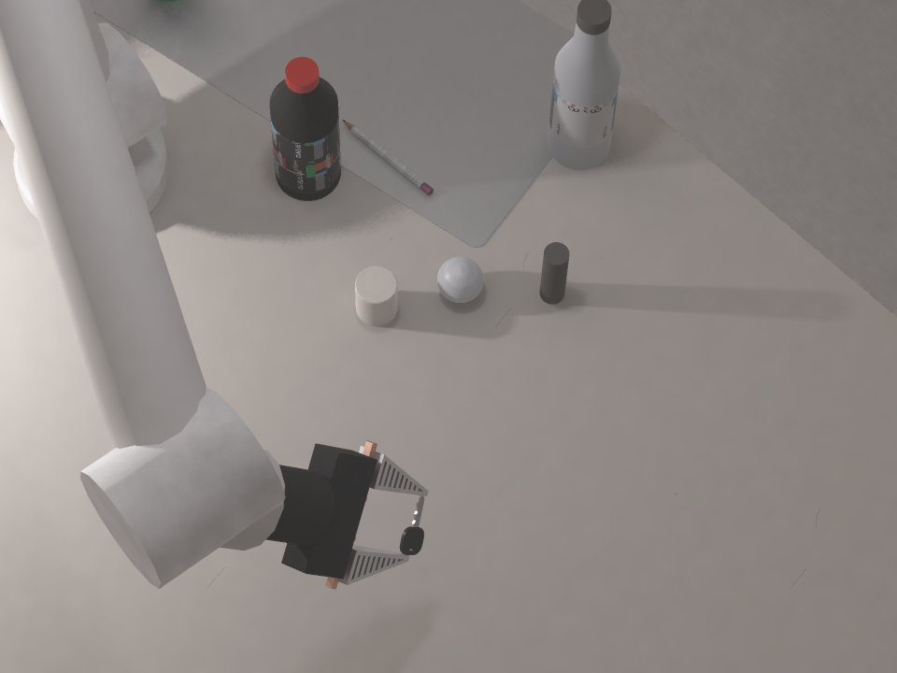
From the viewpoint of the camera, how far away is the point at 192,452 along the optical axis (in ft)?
6.765

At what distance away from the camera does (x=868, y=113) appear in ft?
11.305

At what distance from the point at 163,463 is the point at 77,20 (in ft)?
1.179

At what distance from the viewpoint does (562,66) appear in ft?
8.061

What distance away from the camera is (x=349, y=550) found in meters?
2.231

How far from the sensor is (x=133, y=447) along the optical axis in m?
2.075

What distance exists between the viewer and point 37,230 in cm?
254.6

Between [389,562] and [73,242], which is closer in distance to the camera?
[73,242]

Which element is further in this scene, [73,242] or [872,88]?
[872,88]

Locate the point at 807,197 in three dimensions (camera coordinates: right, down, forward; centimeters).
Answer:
(44.6, -17.2, 339.1)

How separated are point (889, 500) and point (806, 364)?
0.150 m

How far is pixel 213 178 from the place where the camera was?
257.3cm

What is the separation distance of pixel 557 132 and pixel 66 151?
59.6 cm

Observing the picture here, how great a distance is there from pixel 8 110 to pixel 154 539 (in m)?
0.358

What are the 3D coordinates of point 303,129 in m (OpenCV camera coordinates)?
(-0.130, -0.185, 2.447)

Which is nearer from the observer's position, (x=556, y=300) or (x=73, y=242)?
(x=73, y=242)

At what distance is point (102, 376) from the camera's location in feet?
6.856
